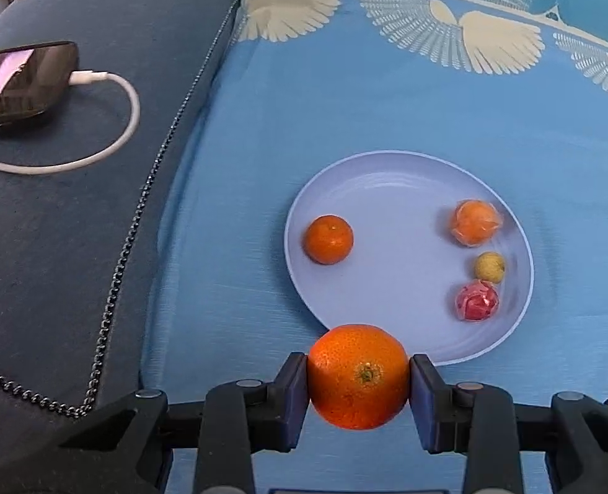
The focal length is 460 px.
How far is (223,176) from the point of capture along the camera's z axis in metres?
0.404

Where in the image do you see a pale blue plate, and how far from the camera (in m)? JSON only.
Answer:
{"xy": [393, 193], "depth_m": 0.397}

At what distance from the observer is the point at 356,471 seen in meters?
0.275

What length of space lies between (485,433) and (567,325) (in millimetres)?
318

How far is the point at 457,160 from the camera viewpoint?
1.435 ft

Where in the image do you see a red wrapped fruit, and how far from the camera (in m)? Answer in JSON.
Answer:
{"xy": [477, 301], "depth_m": 0.322}

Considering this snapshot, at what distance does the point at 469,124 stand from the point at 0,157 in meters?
0.441

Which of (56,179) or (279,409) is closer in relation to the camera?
(279,409)

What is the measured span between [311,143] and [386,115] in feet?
0.307

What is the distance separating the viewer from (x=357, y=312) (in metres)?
0.336

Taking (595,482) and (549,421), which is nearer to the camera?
(595,482)

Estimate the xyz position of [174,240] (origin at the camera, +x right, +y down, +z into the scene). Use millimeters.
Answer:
(-103, -6, 358)

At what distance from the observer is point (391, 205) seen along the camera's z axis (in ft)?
1.284

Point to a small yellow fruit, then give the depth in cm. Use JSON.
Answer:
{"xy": [489, 267], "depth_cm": 34.0}

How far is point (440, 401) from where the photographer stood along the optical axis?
0.101 m

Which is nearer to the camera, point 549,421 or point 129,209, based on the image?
point 549,421

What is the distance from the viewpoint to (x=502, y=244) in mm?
364

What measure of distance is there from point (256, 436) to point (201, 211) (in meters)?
0.301

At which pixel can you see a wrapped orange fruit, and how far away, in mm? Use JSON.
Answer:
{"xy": [475, 224], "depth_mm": 354}

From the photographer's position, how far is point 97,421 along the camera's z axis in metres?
0.085

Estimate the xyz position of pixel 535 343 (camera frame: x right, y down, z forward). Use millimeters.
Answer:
(181, 77, 326)
